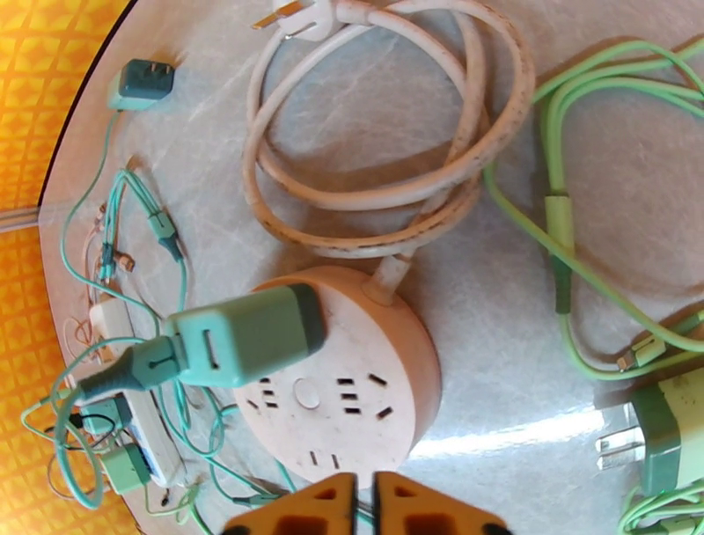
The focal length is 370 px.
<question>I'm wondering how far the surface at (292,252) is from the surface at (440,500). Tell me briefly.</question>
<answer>The surface at (440,500) and the surface at (292,252) are 13.5 cm apart.</answer>
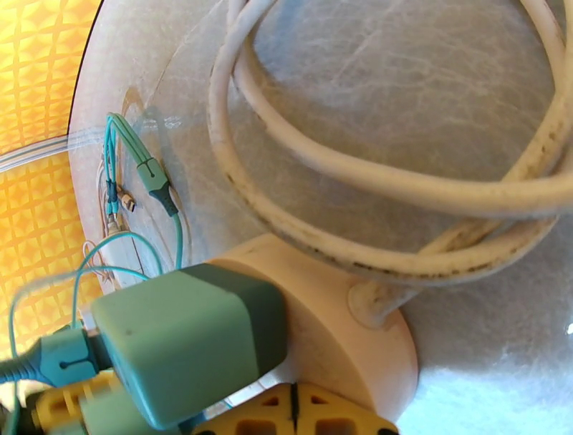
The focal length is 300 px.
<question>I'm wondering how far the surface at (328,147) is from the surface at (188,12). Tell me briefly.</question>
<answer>The surface at (188,12) and the surface at (328,147) are 11.5 cm apart.</answer>
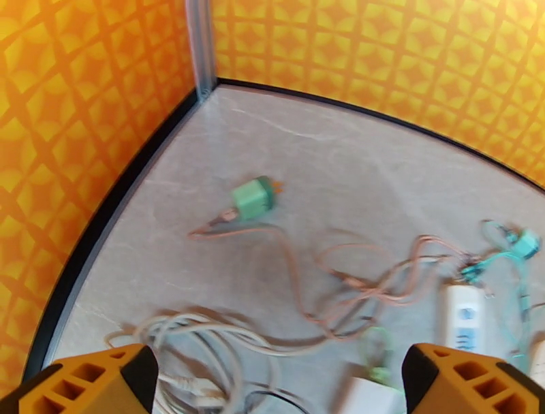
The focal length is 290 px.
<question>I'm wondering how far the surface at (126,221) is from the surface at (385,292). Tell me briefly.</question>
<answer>The surface at (385,292) and the surface at (126,221) are 33.3 cm apart.</answer>
